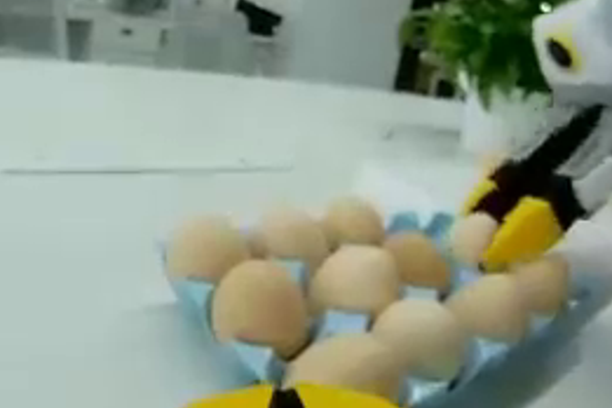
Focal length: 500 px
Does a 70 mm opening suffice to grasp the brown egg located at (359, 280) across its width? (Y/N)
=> Y
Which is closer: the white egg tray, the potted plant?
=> Pretty sure it's the white egg tray.
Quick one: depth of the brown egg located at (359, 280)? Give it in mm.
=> Approximately 204 mm.
